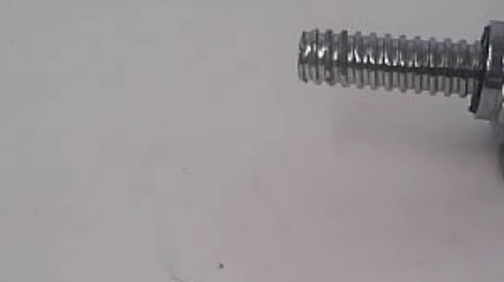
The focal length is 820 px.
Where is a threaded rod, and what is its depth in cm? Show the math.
Location: (340, 59)
Edge pixels: (300, 55), (480, 70)
Size in the image = √((480 - 300)² + (70 - 55)²) = 181 px
Physical size ≈ 7.8 cm
Depth = focal length · physical size / size in the image = 820 · 7.8 / 181 = 35.3 cm
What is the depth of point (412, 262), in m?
0.331
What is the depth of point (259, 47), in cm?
45.4
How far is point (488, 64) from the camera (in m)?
0.346
